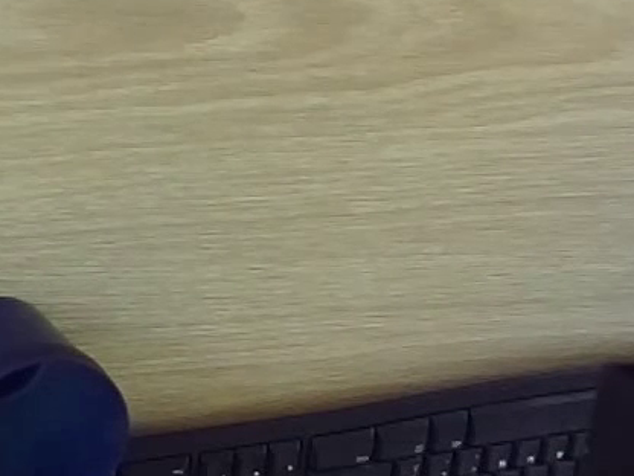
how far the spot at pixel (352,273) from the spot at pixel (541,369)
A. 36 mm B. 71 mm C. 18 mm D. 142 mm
D.
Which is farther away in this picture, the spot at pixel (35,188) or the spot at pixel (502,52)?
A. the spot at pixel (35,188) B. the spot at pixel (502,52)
B.
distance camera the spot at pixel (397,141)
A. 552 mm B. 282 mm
A.
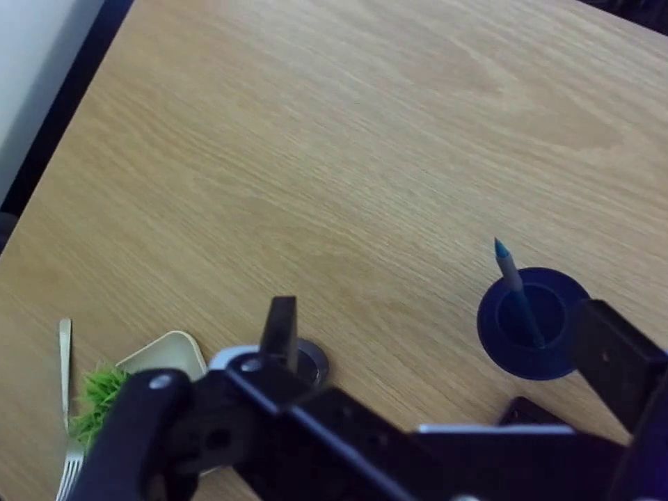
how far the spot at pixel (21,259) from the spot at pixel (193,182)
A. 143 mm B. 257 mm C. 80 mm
B.
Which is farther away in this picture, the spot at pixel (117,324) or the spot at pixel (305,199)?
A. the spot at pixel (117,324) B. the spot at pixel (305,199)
A.
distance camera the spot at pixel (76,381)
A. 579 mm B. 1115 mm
A.
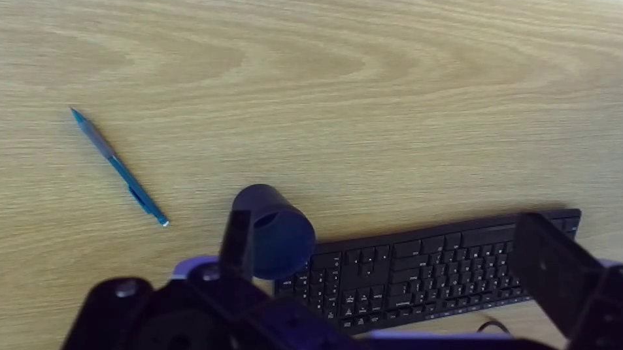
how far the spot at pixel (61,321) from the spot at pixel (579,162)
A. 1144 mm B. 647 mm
B.
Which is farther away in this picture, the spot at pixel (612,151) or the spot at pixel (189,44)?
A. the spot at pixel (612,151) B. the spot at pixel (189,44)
A.
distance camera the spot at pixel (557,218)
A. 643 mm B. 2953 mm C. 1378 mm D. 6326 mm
A.
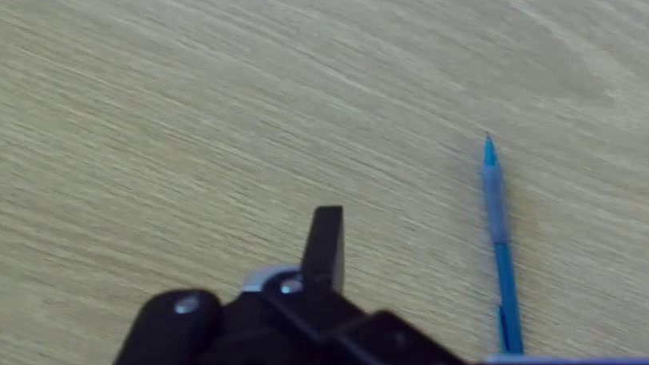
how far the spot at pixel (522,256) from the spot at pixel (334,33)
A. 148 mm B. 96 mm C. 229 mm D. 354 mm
A.
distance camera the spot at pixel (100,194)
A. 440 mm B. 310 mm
B.
